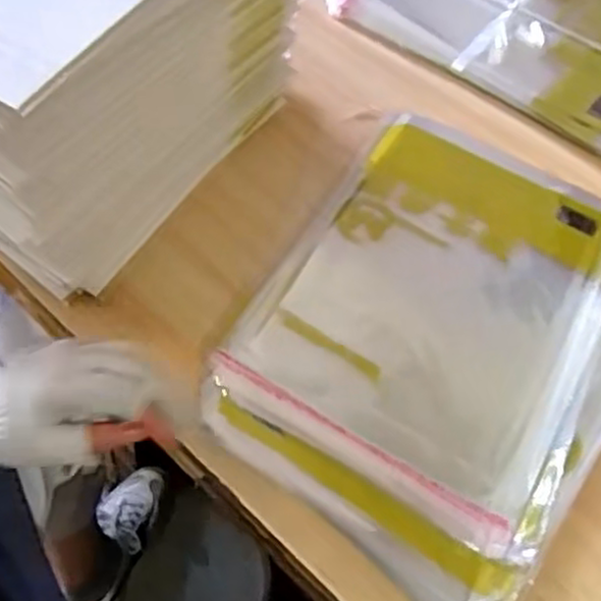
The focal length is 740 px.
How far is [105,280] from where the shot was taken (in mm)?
560

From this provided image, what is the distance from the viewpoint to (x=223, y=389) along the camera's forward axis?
1.776 ft

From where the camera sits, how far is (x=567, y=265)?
2.104 ft

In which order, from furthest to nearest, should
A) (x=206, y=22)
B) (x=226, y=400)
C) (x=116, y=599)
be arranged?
(x=116, y=599) → (x=226, y=400) → (x=206, y=22)

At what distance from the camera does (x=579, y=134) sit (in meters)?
0.720

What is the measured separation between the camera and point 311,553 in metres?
0.514

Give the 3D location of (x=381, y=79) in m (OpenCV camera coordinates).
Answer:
(0.077, -0.217, 0.728)

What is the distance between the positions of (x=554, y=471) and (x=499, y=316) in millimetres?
119

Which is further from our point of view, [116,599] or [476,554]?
[116,599]

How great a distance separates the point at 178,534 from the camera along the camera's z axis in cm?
104.3

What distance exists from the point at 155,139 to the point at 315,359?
0.204 meters

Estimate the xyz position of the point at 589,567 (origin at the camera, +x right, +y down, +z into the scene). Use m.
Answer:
(0.194, 0.180, 0.544)

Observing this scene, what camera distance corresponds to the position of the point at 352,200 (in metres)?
0.648

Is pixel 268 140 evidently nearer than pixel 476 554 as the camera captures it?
No

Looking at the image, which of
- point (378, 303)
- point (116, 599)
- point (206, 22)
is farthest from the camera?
point (116, 599)

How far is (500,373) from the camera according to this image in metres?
0.570

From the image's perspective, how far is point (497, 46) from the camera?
0.766 m

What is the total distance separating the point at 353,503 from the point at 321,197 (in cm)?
26.1

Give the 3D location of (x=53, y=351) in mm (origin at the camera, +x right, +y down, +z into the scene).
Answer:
(-157, 32, 459)

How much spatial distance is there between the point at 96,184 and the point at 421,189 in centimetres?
30.0

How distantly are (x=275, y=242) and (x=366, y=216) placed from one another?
3.29 inches

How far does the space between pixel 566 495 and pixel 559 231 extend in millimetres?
226

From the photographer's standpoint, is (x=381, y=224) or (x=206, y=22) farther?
(x=381, y=224)
